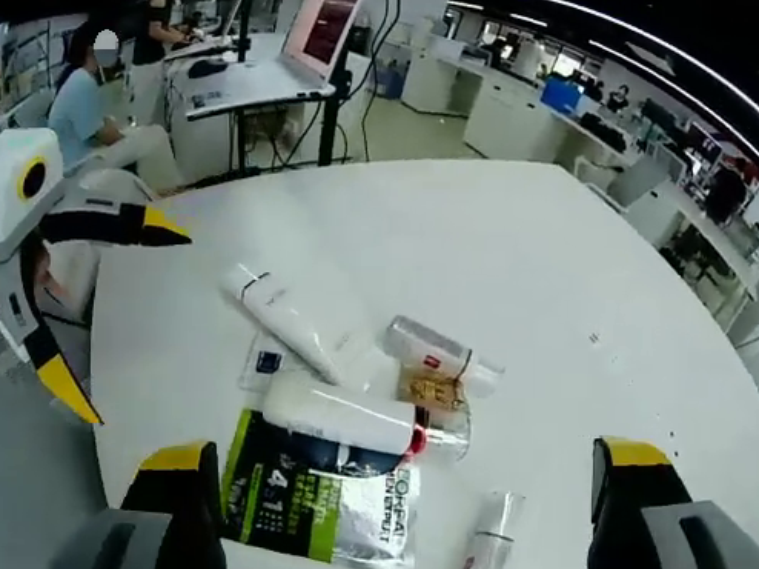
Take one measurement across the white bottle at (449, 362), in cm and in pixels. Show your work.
Real size: about 11.8 cm
Edges: (386, 331), (494, 385)
Apparent size = sqrt((494 - 386)^2 + (385 - 331)^2) = 121 px
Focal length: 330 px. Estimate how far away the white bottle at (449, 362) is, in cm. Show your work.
Distance from the camera = focal length * real size / apparent size = 330 * 11.8 / 121 = 32.2 cm
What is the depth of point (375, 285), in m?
0.379
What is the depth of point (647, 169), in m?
1.413
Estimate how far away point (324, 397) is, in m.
0.233
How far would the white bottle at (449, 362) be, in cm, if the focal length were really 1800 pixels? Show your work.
Distance from the camera = focal length * real size / apparent size = 1800 * 11.8 / 121 = 175.5 cm
